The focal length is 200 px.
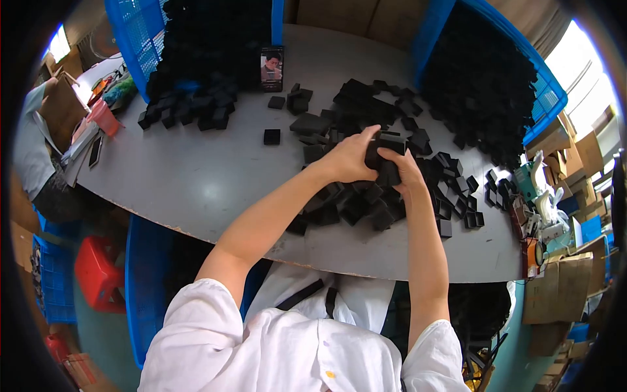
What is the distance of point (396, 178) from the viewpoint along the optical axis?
34.8cm

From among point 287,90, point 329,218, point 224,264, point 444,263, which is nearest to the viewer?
point 224,264

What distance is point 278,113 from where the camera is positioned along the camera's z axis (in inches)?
22.42

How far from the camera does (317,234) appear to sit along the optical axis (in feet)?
1.513

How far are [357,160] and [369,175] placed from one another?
0.135ft

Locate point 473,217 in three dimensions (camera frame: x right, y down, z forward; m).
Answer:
(0.514, 0.059, 0.545)

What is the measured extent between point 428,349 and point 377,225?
1.022 ft

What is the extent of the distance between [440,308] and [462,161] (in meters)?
0.598

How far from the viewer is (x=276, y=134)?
0.533 m

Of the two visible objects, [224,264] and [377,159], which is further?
[377,159]

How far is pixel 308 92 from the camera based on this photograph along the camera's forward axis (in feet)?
1.955

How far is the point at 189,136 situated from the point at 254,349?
577 millimetres

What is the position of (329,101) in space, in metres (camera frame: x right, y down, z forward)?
(0.025, -0.327, 0.616)

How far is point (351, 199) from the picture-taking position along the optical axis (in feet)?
1.574

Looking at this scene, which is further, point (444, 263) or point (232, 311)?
point (444, 263)

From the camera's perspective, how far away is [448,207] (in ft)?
1.762

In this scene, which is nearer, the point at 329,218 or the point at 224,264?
the point at 224,264

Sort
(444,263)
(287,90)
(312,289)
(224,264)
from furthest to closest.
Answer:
(287,90) → (312,289) → (444,263) → (224,264)

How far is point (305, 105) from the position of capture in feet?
1.868

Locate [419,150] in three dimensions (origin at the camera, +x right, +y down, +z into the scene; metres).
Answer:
(0.314, -0.158, 0.585)

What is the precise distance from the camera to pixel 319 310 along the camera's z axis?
436mm

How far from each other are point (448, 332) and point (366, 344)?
0.447ft

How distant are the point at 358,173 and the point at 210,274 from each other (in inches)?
11.03
